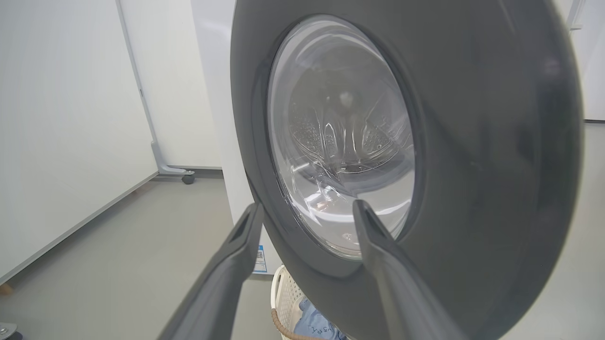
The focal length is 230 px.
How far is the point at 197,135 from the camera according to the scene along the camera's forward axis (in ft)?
3.892

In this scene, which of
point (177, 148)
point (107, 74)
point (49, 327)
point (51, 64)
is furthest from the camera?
point (177, 148)

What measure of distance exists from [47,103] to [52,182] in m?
0.268

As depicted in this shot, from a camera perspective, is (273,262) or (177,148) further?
(177,148)

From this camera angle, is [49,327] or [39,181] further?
[39,181]

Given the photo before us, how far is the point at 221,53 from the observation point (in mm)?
404

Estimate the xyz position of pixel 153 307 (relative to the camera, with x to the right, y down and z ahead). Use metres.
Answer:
(-0.374, 0.323, 0.583)

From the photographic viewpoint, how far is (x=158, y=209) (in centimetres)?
99.7

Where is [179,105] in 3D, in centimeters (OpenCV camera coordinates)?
(-58.1, -37.1, 111.6)

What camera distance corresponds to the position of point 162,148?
4.062ft

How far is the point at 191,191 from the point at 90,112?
1.639ft

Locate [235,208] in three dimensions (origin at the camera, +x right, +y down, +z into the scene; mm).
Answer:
(-153, 63, 552)

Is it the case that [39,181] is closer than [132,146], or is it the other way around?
[39,181]

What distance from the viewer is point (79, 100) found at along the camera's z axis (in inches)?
32.47

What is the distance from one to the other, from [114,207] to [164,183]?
25.2 centimetres

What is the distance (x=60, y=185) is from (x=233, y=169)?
754 millimetres

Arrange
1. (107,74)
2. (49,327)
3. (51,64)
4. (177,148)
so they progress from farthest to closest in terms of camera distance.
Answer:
(177,148) > (107,74) > (51,64) > (49,327)

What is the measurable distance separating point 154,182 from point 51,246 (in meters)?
0.536

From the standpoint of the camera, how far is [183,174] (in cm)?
125.9

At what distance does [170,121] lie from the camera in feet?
3.800

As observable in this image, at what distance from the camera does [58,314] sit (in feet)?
1.836

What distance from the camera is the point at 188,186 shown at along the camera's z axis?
1194 millimetres

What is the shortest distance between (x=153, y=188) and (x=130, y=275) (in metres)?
0.608
